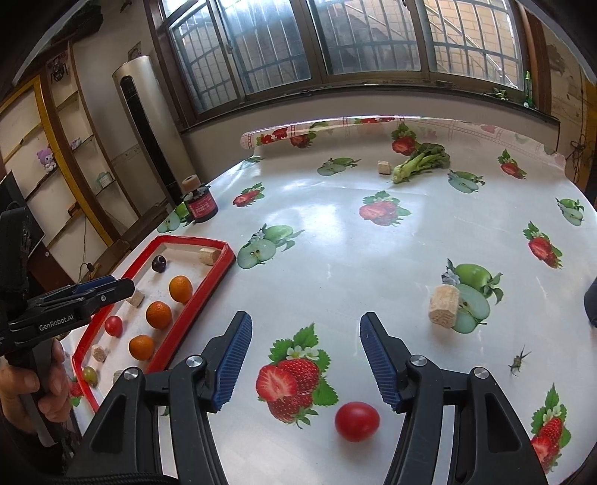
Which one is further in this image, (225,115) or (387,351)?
(225,115)

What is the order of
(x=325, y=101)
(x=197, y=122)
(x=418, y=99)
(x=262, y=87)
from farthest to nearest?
(x=197, y=122), (x=262, y=87), (x=325, y=101), (x=418, y=99)

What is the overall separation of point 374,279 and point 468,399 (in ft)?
0.61

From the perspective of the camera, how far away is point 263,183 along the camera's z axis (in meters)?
0.48

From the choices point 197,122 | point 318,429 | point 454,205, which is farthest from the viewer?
point 197,122

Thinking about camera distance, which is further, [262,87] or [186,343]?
[262,87]

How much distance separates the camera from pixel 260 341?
0.21m

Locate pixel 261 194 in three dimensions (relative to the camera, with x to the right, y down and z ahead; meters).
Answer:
(-0.085, -0.123, 0.438)

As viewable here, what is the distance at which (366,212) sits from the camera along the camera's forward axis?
32.2 cm

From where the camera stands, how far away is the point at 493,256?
0.21 metres

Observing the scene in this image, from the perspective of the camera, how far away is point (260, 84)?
4.397ft

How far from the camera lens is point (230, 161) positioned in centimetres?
176.5

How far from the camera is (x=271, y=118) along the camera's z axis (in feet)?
4.35

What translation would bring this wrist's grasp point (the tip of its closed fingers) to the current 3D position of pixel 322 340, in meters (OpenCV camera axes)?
(0.015, 0.041, 0.074)

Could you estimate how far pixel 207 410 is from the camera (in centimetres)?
6.1

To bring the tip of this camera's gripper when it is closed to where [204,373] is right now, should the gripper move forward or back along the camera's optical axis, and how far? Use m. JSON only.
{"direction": "back", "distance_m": 0.058}

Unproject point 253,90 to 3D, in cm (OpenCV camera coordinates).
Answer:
(-39.5, -127.8, 139.6)

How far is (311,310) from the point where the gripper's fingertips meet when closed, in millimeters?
101

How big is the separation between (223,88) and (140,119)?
29.50 inches

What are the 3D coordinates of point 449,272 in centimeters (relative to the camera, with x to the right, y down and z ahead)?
(15.9, 1.7, 21.7)

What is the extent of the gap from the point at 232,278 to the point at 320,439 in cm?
21.9

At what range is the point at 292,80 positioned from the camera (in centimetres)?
123.8

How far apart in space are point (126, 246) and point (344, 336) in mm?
1948

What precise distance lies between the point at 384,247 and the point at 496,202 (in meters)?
0.23

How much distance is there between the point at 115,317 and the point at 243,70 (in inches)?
71.97

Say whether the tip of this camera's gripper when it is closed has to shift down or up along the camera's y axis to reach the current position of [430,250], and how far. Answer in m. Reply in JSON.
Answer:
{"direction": "up", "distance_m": 0.044}

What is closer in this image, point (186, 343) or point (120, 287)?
point (120, 287)
